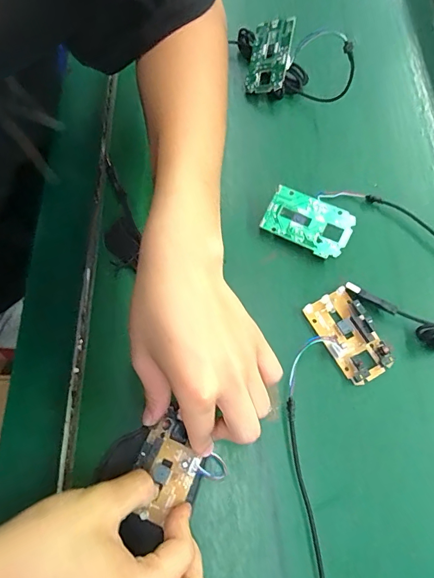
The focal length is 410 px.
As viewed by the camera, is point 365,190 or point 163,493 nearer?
point 163,493

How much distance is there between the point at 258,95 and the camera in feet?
1.506

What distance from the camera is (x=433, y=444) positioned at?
1.082ft

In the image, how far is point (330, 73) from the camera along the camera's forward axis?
52.5 centimetres

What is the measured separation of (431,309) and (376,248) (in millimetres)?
75

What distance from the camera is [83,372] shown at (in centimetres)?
33.7

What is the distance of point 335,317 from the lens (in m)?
0.363

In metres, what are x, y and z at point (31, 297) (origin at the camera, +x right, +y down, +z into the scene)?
(-0.164, 0.007, 0.356)

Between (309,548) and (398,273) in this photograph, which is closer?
(309,548)

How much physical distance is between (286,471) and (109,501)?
13.8cm

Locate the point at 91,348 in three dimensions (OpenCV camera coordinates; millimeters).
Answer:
(-107, 51, 344)

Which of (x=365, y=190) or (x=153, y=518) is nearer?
(x=153, y=518)

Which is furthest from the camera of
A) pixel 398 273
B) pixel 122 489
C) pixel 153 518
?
pixel 398 273

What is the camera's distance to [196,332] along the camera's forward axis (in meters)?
0.250

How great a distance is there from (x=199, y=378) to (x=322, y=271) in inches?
7.29

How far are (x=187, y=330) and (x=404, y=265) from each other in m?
0.251

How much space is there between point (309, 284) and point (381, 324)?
2.83 inches

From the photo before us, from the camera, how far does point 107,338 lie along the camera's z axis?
35.0 cm

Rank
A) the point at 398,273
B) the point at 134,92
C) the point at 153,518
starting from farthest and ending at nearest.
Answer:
the point at 134,92 → the point at 398,273 → the point at 153,518

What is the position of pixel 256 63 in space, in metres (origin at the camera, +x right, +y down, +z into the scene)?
(0.044, -0.254, 0.460)

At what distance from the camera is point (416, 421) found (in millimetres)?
336

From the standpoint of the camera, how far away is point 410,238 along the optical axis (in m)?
0.400

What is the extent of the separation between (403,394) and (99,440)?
9.83 inches
